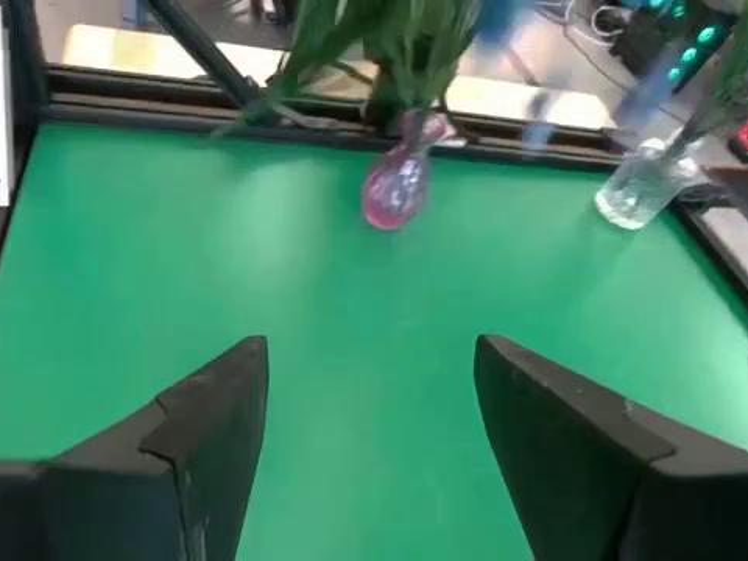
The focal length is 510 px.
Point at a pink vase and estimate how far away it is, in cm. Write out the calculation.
Position in the image: (393, 186)
Edges: (380, 227), (425, 113)
Size in the image = sqrt((425 - 380)^2 + (227 - 113)^2) = 123 px
True size: about 10.8 cm
Distance from the camera = focal length * true size / size in the image = 510 * 10.8 / 123 = 44.8 cm
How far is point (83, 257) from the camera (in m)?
0.389
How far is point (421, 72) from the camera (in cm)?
45.2
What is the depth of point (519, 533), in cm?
33.7
